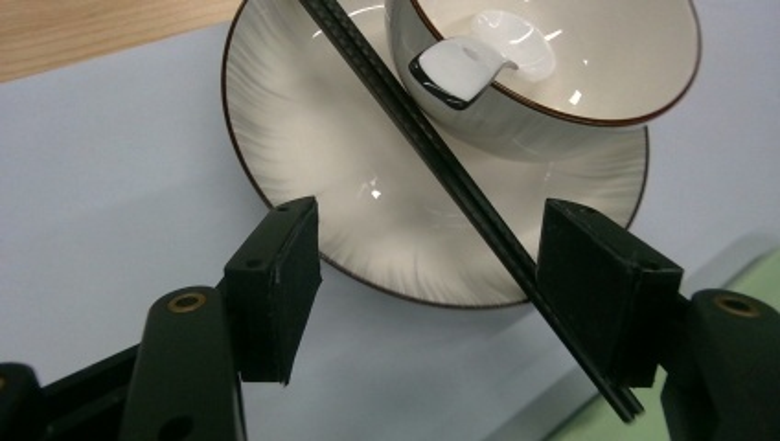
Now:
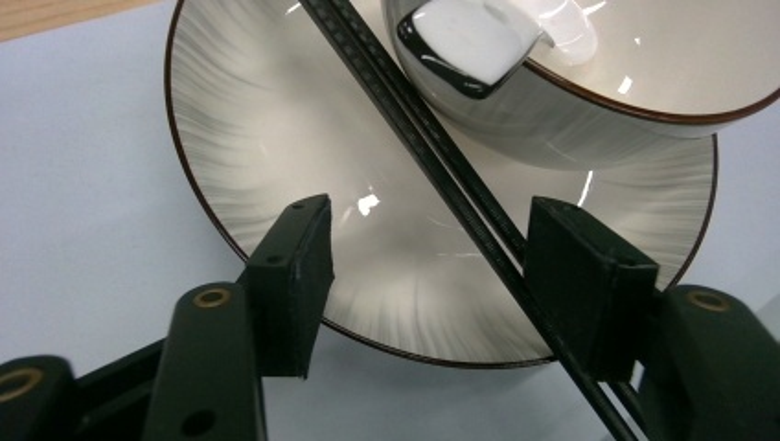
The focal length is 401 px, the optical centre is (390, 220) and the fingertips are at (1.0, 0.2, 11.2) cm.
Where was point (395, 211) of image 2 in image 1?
[398, 195]
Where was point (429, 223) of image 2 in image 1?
[424, 204]
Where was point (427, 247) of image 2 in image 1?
[424, 222]
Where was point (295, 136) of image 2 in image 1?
[315, 137]
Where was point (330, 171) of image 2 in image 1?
[344, 164]
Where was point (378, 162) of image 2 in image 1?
[381, 157]
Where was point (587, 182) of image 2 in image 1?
[548, 173]
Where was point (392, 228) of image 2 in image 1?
[396, 208]
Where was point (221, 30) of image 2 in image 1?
[259, 55]
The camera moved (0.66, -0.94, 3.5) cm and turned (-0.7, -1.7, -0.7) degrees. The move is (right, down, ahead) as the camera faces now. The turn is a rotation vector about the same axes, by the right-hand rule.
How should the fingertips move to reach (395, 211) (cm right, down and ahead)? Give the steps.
Same point in image 1: (398, 195)
Lens distortion: small
With the camera's turn undone = (398, 195) rotated by (0.7, 1.7, 0.7) degrees = (410, 190)
Parallax in y = 190 − 211 = -21 px
Pixels from centre = 190 − 220 = -30 px
Depth = (focal length × move down − pixels from centre × move ahead) ÷ parallax = (401 × (-0.94) − (-30) × 3.5) ÷ (-21) = (-376.94 − (-105)) ÷ (-21) = -271.94 ÷ (-21) = 12.9 cm
Right of the camera = (x − centre x) × depth ÷ focal length = (395 − 390) × 12.9 ÷ 401 = 0.2 cm
Down from the camera = (y − centre y) × depth ÷ focal length = (211 − 220) × 12.9 ÷ 401 = -0.3 cm
From the fingertips = (right, down, depth) − fingertips = (0.2, -0.3, 12.9) − (1.0, 0.2, 11.2) = (-0.8, -0.5, 1.7) cm
Is that point where the fingertips would close? no
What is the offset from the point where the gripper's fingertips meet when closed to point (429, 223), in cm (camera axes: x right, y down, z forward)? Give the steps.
Same point in image 1: (424, 204)
Lens distortion: small
With the camera's turn undone = (424, 204) rotated by (0.7, 1.7, 0.7) degrees = (436, 200)
Parallax in y = 200 − 223 = -23 px
Pixels from centre = 200 − 220 = -20 px
Depth = (focal length × move down − pixels from centre × move ahead) ÷ parallax = (401 × (-0.94) − (-20) × 3.5) ÷ (-23) = (-376.94 − (-70)) ÷ (-23) = -306.94 ÷ (-23) = 13.3 cm
Right of the camera = (x − centre x) × depth ÷ focal length = (429 − 390) × 13.3 ÷ 401 = 1.3 cm
Down from the camera = (y − centre y) × depth ÷ focal length = (223 − 220) × 13.3 ÷ 401 = 0.1 cm
From the fingertips = (right, down, depth) − fingertips = (1.3, 0.1, 13.3) − (1.0, 0.2, 11.2) = (0.3, -0.1, 2.1) cm
Is that point where the fingertips would close? no
